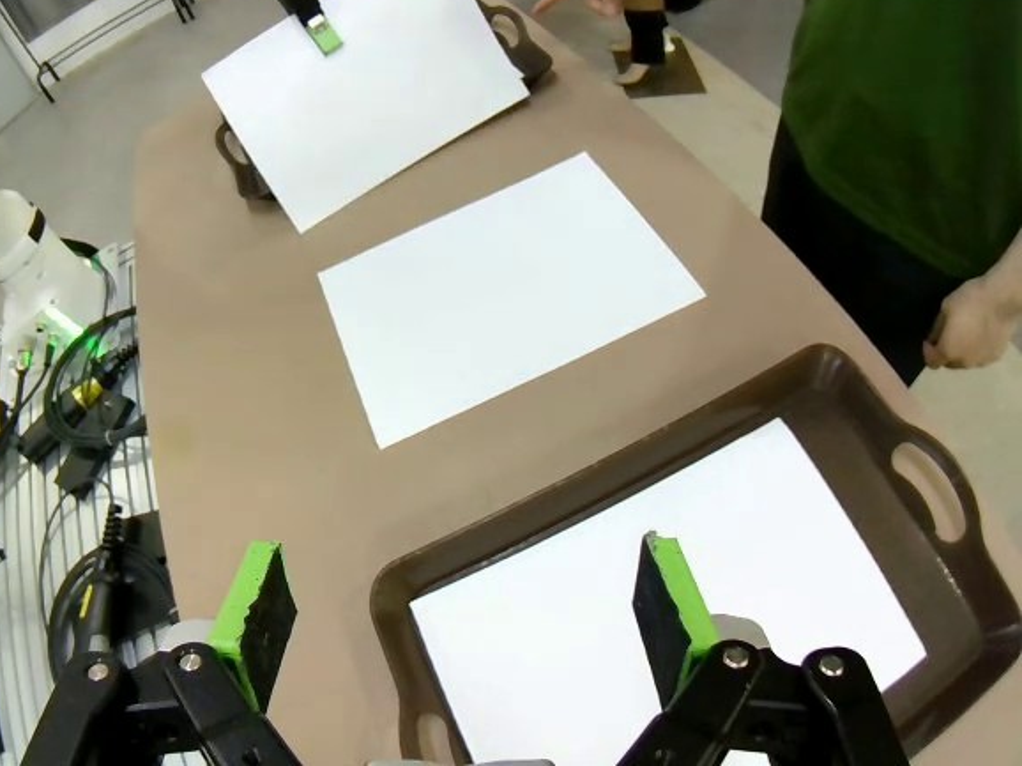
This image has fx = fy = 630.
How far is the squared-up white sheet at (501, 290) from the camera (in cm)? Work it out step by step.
Actual size ≈ 29.3 cm
Opposite edges: (349, 361), (648, 223)
Apparent size = √((648 - 349)² + (361 - 223)²) = 329 px
Distance from the camera = focal length × actual size / apparent size = 630 × 29.3 / 329 = 56.1 cm
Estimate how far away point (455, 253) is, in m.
0.578
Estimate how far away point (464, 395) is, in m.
0.497
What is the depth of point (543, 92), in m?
0.686
